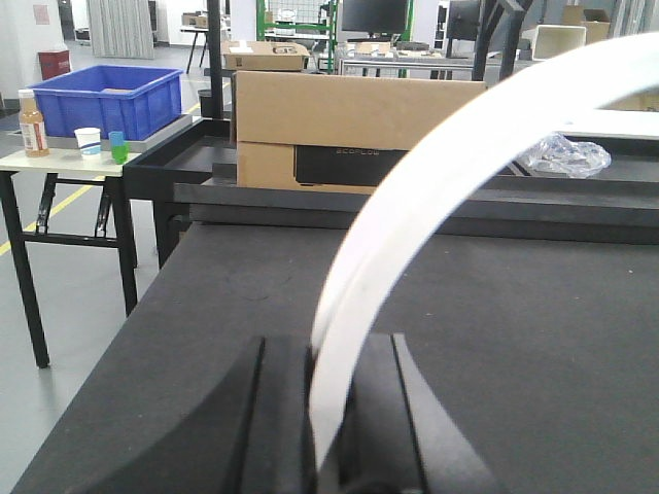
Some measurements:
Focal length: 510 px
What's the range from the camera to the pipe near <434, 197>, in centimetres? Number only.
8.3

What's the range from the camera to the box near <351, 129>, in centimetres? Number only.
95.0

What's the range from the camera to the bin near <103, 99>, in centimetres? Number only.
149.9

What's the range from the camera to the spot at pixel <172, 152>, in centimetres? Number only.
164.2

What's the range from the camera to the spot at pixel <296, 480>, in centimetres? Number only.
6.8

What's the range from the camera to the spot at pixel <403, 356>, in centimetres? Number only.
9.7

